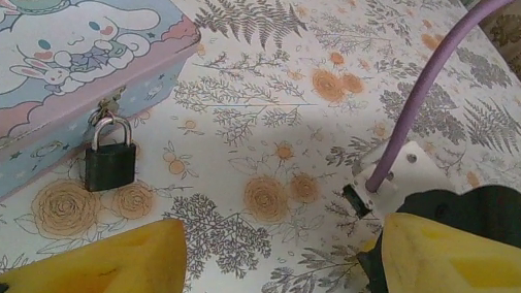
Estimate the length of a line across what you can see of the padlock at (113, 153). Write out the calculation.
Actual span ≈ 3.2 cm
Opposite edges: (85, 152), (136, 155)
Span in the image = √((136 - 85)² + (155 - 152)²) = 51 px
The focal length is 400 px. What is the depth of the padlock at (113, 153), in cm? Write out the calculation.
Distance = focal length · actual span / span in the image = 400 · 3.2 / 51 = 25.1 cm
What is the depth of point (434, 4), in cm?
76.3
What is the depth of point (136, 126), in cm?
31.7
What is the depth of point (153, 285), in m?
0.071
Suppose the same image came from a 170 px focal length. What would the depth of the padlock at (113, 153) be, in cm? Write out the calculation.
Distance = focal length · actual span / span in the image = 170 · 3.2 / 51 = 10.7 cm
